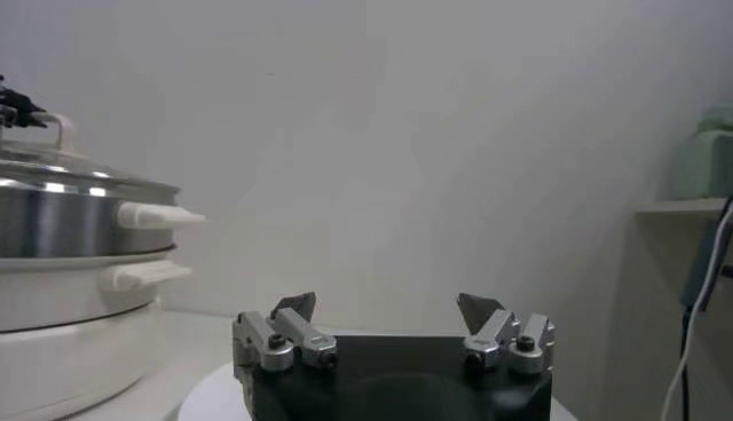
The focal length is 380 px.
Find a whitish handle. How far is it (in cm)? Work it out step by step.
Pixel: (123, 278)
Edges: (99, 281), (192, 270)
Size in pixels = √((192 - 99)² + (281 - 270)²) = 94 px
Real size ≈ 9.0 cm
Depth = focal length × real size / size in pixels = 380 × 9.0 / 94 = 36.4 cm
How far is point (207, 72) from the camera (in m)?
0.703
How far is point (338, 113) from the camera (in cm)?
70.6
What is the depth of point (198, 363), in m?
0.485
